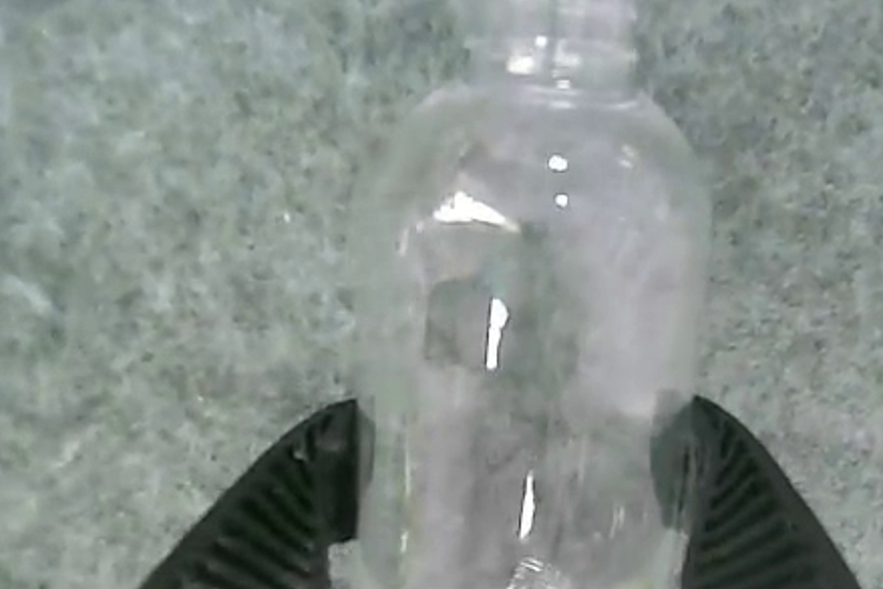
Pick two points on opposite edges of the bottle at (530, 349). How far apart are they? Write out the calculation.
Actual size: about 4.9 cm
Edge pixels: (356, 346), (696, 352)
Apparent size = sqrt((696 - 356)^2 + (352 - 346)^2) = 340 px
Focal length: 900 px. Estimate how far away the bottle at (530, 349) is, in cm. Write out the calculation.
Depth = focal length * actual size / apparent size = 900 * 4.9 / 340 = 13.0 cm
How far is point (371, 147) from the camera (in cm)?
12.2
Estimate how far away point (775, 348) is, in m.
0.141
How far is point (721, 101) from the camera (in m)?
0.130
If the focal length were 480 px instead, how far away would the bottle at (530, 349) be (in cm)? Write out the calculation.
Depth = focal length * actual size / apparent size = 480 * 4.9 / 340 = 6.9 cm
